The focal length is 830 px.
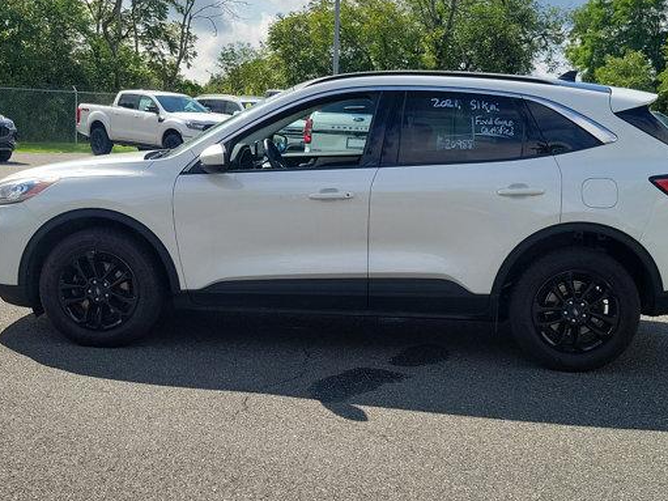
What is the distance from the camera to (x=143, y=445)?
3.84m

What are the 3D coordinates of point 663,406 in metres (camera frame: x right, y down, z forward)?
(1.82, 0.86, 4.56)

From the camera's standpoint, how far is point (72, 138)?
31135mm

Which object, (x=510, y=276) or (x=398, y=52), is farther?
(x=398, y=52)

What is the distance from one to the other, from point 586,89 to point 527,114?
1.44ft

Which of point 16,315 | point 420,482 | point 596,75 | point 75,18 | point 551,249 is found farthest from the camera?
point 596,75

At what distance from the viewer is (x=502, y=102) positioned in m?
5.13

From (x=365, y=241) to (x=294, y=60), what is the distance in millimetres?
39516

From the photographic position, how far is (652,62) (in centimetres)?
7016

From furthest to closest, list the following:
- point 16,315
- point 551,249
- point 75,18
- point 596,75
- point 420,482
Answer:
point 596,75
point 75,18
point 16,315
point 551,249
point 420,482

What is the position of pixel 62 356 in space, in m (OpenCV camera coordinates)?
(-1.68, 0.65, 5.12)

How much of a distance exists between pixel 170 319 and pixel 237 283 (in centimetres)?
115

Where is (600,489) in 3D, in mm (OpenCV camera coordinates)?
(1137, 1020, 3514)

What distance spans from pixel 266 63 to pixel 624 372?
48289mm

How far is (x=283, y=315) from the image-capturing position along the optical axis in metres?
6.32

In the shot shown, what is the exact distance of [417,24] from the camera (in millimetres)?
42879

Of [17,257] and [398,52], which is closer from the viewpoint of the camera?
[17,257]

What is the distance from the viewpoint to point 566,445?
3.97 meters

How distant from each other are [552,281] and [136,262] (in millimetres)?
2569

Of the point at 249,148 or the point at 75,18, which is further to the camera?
the point at 75,18

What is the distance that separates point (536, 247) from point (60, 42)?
3536 cm

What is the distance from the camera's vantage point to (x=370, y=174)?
16.6 feet

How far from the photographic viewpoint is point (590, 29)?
75.6 meters
